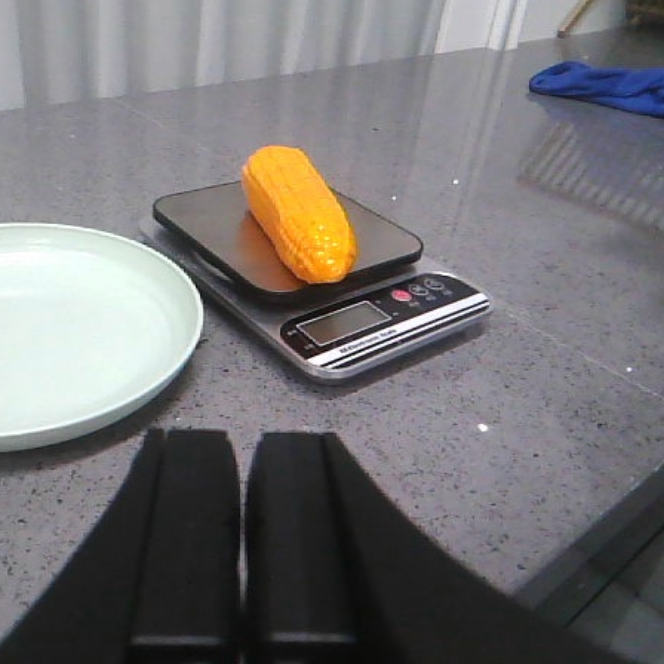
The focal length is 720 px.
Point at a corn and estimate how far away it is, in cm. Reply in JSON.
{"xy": [292, 202], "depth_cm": 42.3}
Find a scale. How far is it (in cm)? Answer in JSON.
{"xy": [397, 303], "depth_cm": 43.1}
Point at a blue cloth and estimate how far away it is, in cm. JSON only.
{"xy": [651, 91], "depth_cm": 94.3}
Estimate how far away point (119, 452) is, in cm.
33.2
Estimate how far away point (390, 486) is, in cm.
32.8
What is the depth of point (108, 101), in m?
0.774
